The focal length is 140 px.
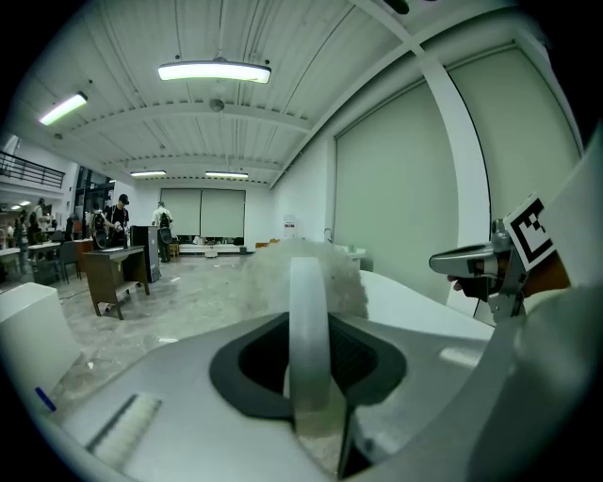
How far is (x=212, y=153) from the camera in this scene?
265.1 centimetres

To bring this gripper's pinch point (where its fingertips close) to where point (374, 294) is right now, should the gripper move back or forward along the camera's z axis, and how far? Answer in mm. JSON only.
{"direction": "forward", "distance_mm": 934}

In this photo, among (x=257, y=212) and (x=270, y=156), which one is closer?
(x=270, y=156)

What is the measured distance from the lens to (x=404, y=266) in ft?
3.52

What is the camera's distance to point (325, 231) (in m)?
1.74

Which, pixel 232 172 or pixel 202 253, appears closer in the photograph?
pixel 232 172

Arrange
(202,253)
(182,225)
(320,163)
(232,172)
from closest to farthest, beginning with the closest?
(320,163)
(232,172)
(182,225)
(202,253)

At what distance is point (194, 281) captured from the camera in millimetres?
2091

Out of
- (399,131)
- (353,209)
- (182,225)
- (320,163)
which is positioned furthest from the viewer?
(182,225)

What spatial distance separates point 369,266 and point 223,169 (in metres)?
4.21

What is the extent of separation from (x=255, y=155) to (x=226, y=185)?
1.69m

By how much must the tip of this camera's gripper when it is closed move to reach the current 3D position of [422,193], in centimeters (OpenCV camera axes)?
(95.9, -44.6, 80.1)

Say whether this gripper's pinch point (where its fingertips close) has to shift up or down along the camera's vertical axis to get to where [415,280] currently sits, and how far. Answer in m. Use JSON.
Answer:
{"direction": "down", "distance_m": 0.263}

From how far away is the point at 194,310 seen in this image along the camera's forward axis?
1.34 meters

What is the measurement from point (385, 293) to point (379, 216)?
2.470 feet

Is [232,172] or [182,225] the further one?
[182,225]

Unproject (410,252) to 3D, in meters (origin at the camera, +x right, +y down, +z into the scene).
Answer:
(0.909, 0.091, 1.030)

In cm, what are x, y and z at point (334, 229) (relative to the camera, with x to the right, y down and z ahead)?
(46.2, -18.3, 199.4)

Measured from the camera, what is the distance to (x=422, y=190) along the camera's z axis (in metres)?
0.91

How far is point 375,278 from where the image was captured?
3.586 ft

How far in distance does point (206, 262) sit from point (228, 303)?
8.043ft

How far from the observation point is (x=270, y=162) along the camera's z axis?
333.6 cm

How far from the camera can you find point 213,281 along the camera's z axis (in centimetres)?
225.9

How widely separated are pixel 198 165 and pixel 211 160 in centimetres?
39.8

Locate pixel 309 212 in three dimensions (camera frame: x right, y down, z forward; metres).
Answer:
(0.116, -0.507, 2.378)

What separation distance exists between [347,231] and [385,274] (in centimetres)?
73.1

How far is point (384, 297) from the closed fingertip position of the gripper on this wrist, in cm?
116.6
